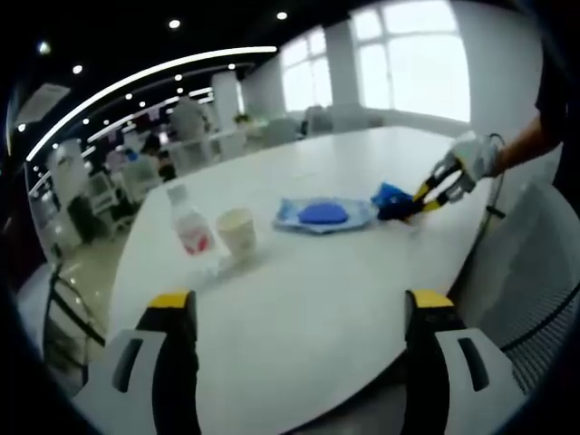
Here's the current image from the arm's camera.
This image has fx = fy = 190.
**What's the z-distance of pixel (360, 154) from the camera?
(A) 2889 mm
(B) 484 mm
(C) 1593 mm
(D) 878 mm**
(D)

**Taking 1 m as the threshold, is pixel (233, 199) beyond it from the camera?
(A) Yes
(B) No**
(B)

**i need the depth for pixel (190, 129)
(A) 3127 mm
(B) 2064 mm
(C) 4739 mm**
(B)

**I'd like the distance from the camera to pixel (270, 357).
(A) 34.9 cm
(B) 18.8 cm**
(B)

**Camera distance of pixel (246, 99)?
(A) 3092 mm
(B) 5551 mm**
(B)

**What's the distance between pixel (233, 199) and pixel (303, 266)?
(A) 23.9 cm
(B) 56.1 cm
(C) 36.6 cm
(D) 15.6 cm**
(C)

